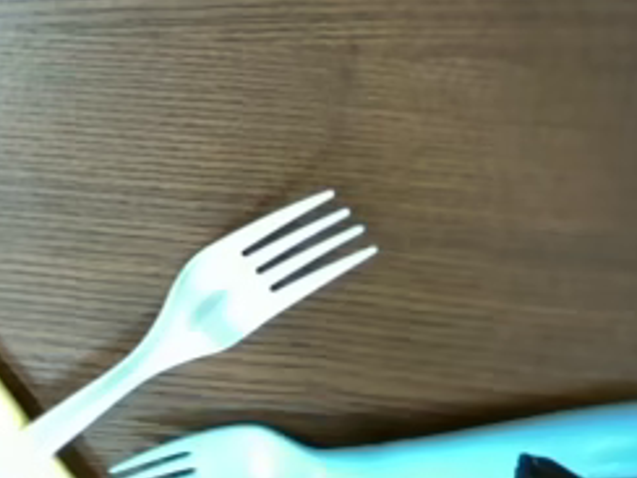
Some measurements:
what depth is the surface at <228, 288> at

The camera is 0.234 metres from the surface at <228, 288>.

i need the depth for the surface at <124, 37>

The surface at <124, 37> sits about 0.218 metres away.

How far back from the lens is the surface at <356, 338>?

Its depth is about 0.245 metres.

